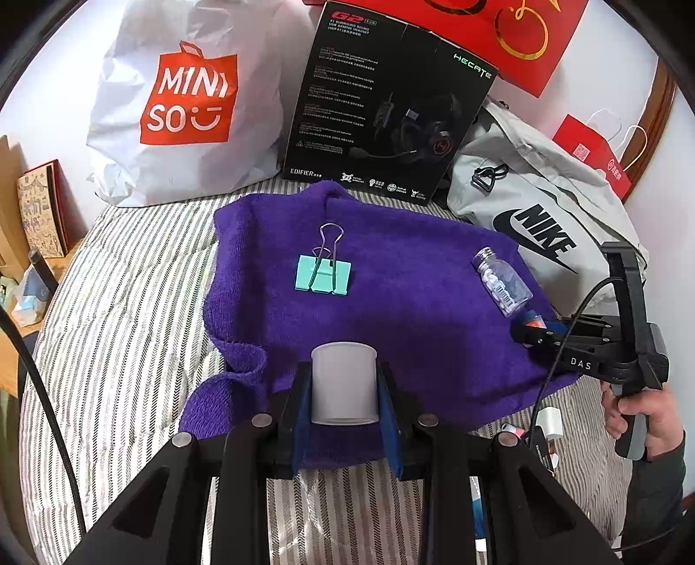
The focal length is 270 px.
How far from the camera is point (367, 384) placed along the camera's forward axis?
0.100 m

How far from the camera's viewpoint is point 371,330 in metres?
0.201

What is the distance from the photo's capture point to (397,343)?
200 millimetres

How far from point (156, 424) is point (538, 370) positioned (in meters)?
0.342

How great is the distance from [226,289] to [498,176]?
356 millimetres

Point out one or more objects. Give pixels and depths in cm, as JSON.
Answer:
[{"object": "teal binder clip", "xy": [324, 274], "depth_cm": 20.5}, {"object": "black headset box", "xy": [382, 104], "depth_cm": 23.1}, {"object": "striped bedsheet", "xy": [130, 304], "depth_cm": 16.2}, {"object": "white plastic cap", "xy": [344, 383], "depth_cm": 9.8}, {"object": "purple towel", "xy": [391, 278], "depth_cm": 24.0}, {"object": "white Miniso bag", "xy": [187, 100], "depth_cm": 13.6}]

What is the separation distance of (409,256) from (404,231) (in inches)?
1.07

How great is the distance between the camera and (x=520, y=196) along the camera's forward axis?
279 mm

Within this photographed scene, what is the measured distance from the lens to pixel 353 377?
9.9 centimetres

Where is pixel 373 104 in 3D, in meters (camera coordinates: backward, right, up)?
(-0.231, 0.032, 0.213)

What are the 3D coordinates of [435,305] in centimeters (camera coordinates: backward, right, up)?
(-23.6, 8.4, -0.4)

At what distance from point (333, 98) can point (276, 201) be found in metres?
0.136

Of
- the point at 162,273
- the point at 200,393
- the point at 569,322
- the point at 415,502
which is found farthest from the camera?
the point at 569,322

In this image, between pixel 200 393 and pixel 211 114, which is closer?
pixel 200 393

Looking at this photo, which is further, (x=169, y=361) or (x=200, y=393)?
(x=169, y=361)

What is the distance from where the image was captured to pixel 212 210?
0.800ft

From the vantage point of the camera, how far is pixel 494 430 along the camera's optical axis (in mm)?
179

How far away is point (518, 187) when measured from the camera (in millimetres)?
280
